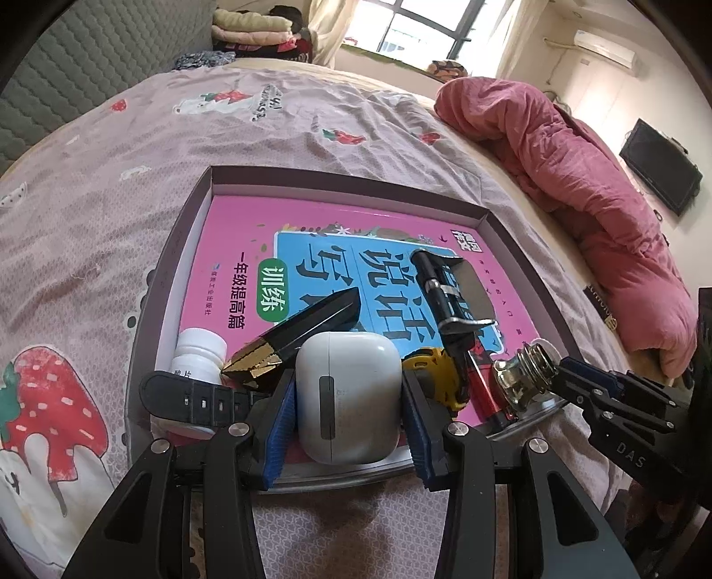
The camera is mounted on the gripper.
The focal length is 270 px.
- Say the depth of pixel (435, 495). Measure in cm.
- The depth is 12.3 cm.
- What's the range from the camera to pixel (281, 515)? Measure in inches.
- 3.8 in or so.
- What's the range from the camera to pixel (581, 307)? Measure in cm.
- Looks like 29.3 cm.
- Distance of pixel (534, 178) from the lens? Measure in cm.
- I'd say 57.2 cm.
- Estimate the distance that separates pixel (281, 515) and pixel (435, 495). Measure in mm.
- My estimate is 85 mm.
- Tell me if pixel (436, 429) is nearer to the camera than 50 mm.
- No.
